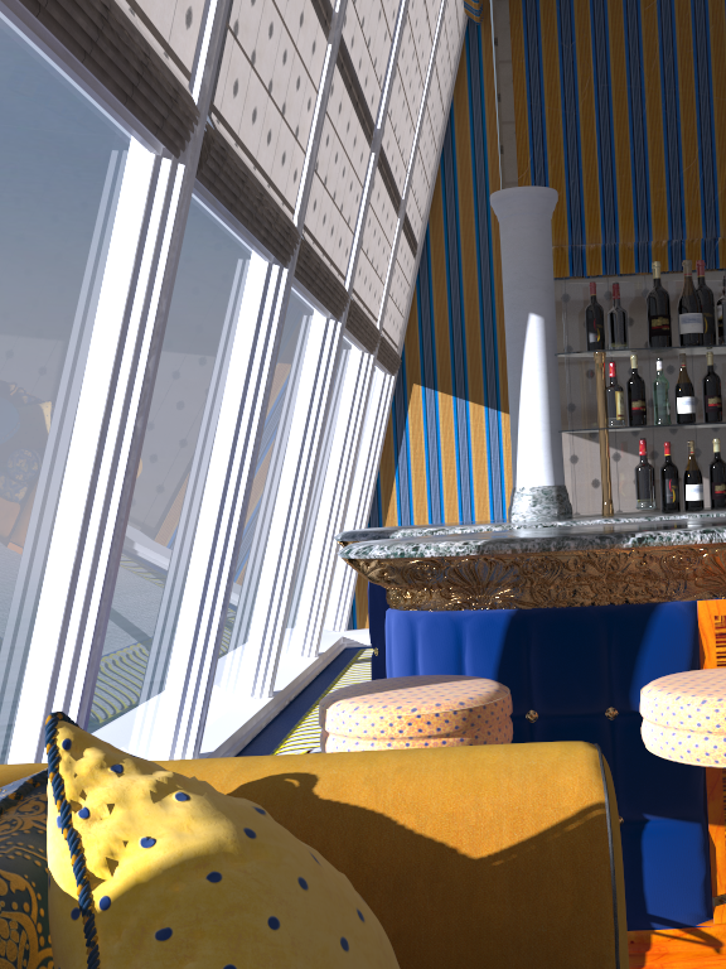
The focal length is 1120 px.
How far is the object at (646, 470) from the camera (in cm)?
381.0
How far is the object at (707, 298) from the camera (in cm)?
384.9
